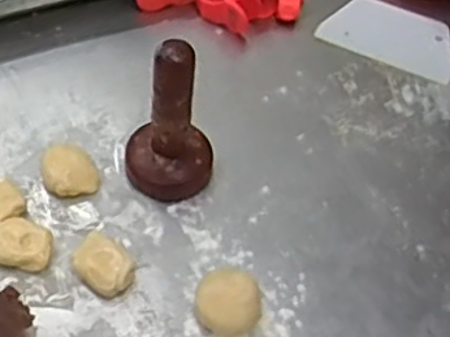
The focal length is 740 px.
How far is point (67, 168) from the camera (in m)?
0.567
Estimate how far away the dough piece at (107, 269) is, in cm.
52.3
